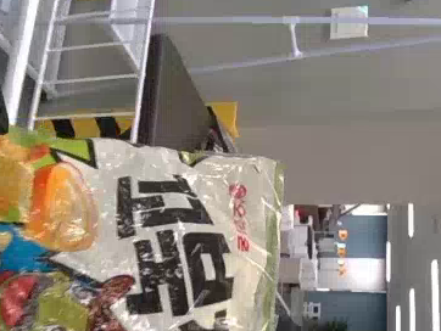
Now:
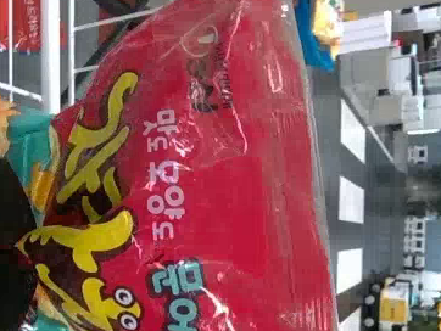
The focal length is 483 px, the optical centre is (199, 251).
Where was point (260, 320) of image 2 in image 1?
moved
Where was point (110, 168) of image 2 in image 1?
moved
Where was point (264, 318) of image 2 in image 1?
moved
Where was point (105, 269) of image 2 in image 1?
moved
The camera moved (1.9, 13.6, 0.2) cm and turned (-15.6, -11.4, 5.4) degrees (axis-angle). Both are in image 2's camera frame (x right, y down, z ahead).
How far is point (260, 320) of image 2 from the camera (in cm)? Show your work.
Match in image 1: it moved, so can't triangulate
Estimated depth: about 12.0 cm
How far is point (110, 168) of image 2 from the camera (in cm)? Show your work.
Match in image 1: it moved, so can't triangulate
Estimated depth: about 12.2 cm
